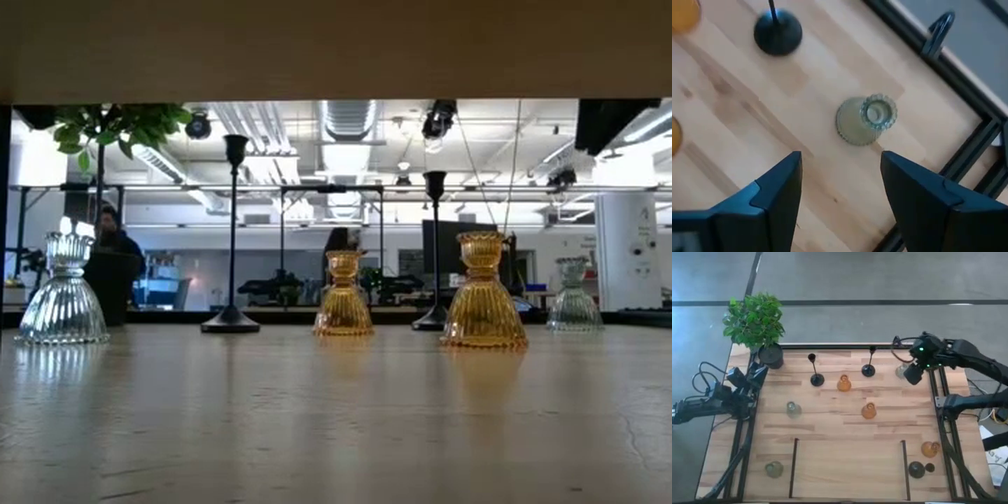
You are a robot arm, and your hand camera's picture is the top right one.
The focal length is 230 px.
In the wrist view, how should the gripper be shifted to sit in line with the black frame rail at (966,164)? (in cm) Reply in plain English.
Needs 18.2 cm to the right and 10.4 cm down to point at the black frame rail at (966,164).
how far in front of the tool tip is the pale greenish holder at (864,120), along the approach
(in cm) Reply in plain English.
13.4 cm from the fingertips.
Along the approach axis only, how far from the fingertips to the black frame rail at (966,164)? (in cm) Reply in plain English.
Estimated 17.6 cm.
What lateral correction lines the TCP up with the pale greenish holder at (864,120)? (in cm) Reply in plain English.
For the pale greenish holder at (864,120): 3.1 cm to the right.
